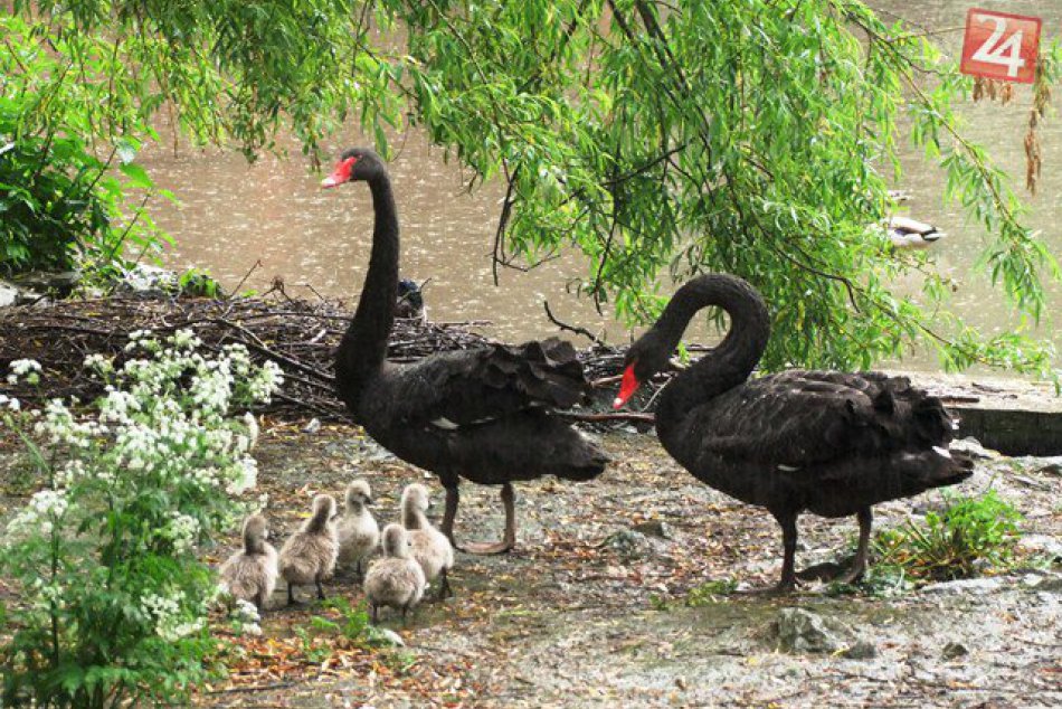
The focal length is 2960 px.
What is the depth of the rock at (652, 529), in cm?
1110.1
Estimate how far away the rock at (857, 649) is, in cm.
796.3
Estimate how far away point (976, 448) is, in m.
13.49
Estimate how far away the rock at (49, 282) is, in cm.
1683.8
